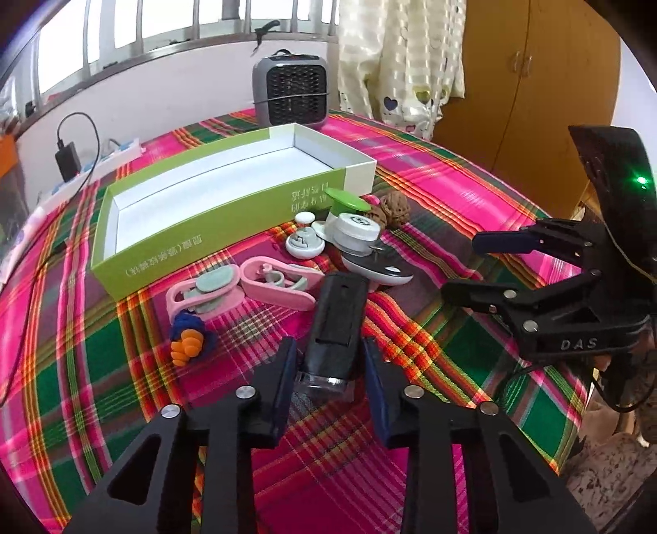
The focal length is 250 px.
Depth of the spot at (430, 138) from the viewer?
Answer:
87.4 cm
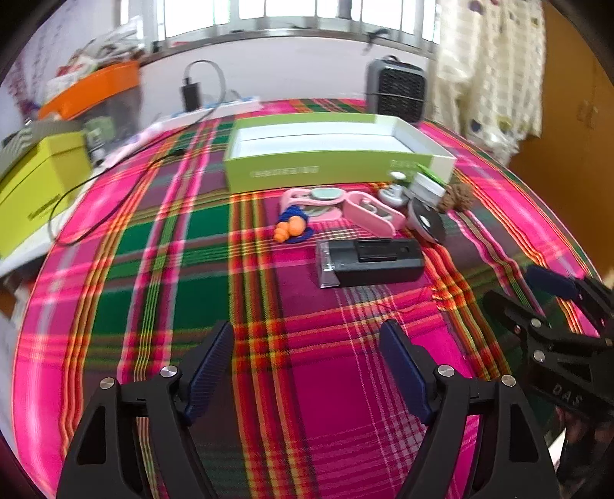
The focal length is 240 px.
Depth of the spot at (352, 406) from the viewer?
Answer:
9.5 cm
